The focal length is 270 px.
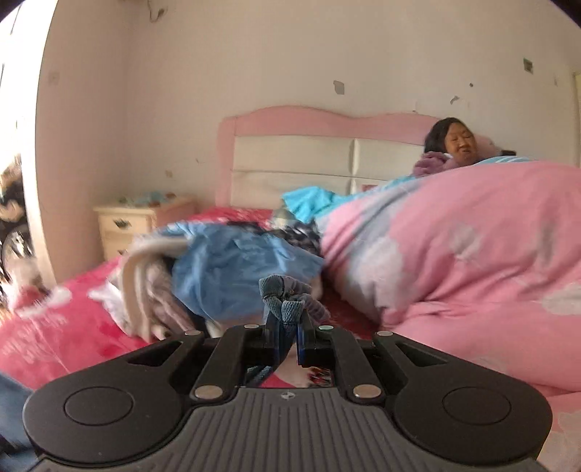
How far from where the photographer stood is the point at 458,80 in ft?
3.172

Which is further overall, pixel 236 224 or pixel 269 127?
pixel 269 127

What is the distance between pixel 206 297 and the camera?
0.395 meters

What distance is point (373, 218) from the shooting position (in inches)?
16.96

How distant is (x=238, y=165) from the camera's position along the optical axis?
1366 millimetres

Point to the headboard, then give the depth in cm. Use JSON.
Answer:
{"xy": [290, 120], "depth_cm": 123.5}

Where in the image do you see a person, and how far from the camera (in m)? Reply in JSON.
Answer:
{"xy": [453, 142], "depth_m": 0.788}

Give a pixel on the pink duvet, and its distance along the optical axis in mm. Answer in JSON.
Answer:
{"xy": [453, 261], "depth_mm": 283}

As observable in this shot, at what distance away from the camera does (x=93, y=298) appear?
0.555 m

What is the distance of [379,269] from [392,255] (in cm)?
3.5

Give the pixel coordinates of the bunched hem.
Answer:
[286, 301]

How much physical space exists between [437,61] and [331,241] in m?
1.207

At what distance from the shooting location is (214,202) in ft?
5.036

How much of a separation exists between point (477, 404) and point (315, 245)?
0.555 m

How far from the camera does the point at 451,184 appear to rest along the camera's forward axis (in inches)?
12.34

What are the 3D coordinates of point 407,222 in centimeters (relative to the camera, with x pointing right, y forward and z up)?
(16.1, 34.5, 3.5)

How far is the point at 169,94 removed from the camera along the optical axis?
140.3 cm

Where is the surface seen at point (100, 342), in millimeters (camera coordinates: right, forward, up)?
(-381, 428, -192)

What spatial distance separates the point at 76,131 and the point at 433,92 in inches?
79.15

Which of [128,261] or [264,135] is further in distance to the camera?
[264,135]

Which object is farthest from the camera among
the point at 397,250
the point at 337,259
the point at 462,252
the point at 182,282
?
the point at 337,259
